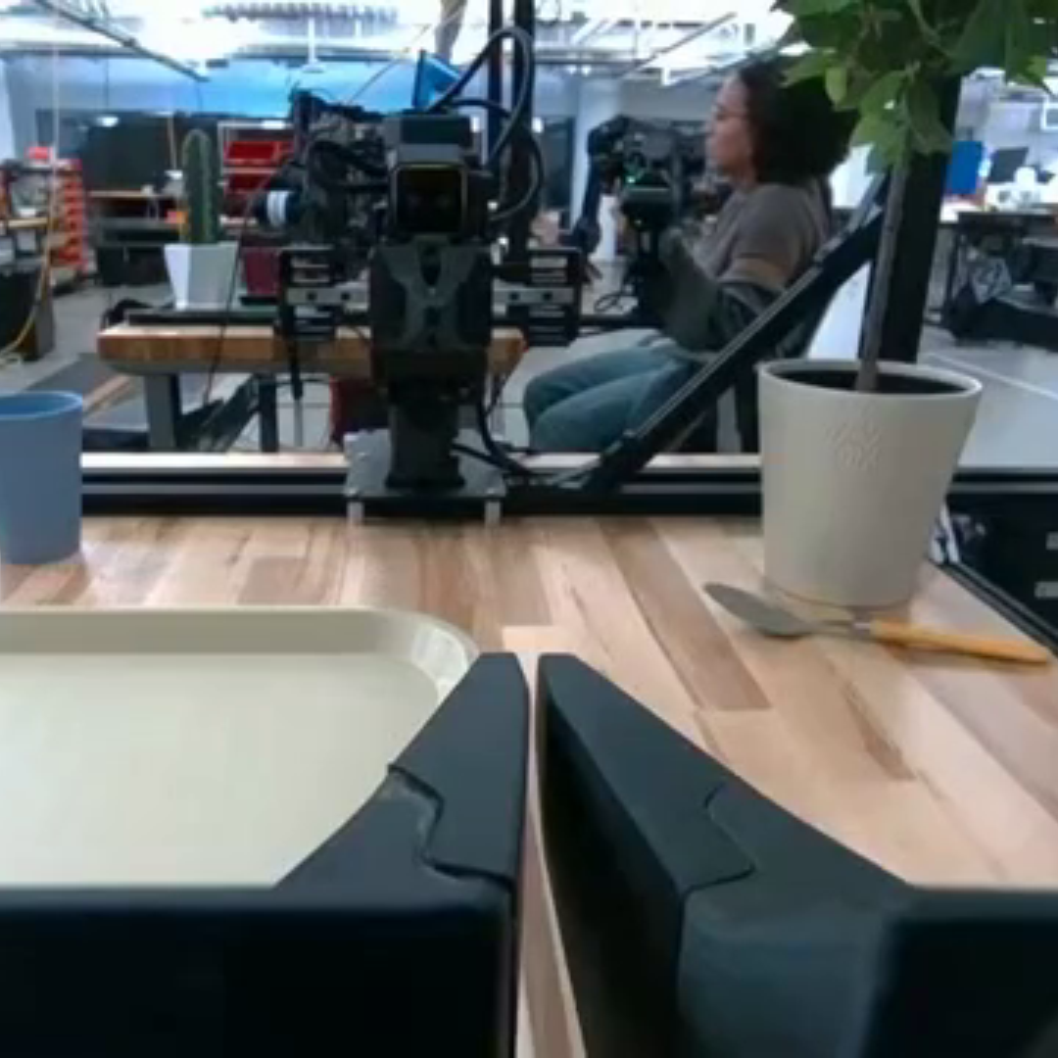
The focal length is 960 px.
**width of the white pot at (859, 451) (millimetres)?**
Roughly 108 millimetres

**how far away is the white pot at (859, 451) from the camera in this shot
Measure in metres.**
Roughly 0.567 metres

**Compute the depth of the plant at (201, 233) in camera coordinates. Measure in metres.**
Roughly 1.881 metres

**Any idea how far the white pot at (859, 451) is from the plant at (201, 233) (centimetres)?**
Roughly 161.4 centimetres

